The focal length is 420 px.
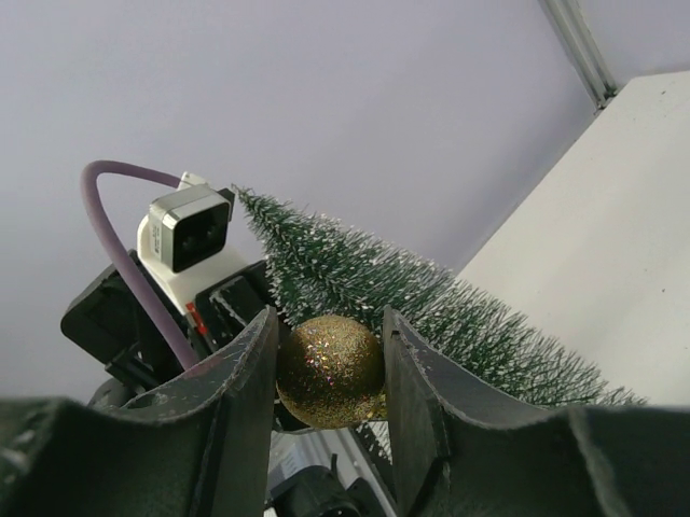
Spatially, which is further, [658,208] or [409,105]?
[409,105]

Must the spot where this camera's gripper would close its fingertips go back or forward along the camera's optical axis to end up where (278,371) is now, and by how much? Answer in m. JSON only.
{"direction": "back", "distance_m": 0.058}

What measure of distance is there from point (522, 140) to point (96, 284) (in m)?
0.703

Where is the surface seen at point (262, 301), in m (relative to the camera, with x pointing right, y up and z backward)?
(-0.050, -0.024, -0.255)

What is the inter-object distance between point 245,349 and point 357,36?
61.2 centimetres

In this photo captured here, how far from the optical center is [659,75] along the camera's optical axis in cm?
65.7

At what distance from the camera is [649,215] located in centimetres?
50.9

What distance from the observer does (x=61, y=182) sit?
20.95 inches

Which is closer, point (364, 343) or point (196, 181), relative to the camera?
point (364, 343)

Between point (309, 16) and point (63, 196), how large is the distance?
1.332 ft

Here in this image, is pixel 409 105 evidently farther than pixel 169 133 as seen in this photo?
Yes

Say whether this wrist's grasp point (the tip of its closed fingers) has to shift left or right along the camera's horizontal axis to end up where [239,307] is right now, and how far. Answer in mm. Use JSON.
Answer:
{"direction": "left", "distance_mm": 58}

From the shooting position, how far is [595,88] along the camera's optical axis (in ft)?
2.470

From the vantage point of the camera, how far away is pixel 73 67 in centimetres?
50.4

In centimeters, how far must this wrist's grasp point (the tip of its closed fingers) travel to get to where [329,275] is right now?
6.2

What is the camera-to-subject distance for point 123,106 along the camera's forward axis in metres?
0.532

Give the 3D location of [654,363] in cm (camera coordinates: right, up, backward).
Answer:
(29.9, -9.8, -40.2)

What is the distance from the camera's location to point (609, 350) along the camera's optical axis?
0.440 meters

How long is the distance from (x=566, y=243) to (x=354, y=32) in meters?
0.421

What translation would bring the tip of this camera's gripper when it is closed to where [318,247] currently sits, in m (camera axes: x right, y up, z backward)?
(-0.010, 0.028, -0.064)

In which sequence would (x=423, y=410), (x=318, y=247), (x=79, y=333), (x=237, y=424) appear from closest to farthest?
(x=237, y=424) < (x=423, y=410) < (x=318, y=247) < (x=79, y=333)

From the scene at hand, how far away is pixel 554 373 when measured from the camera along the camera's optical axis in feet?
0.683

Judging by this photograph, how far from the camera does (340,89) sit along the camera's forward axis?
0.618 metres

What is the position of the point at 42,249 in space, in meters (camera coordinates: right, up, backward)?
(-0.394, 0.017, -0.545)

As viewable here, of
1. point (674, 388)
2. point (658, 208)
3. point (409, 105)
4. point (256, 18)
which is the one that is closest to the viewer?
point (674, 388)

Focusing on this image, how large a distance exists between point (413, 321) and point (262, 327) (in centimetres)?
9.3

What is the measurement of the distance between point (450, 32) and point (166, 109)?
1.435ft
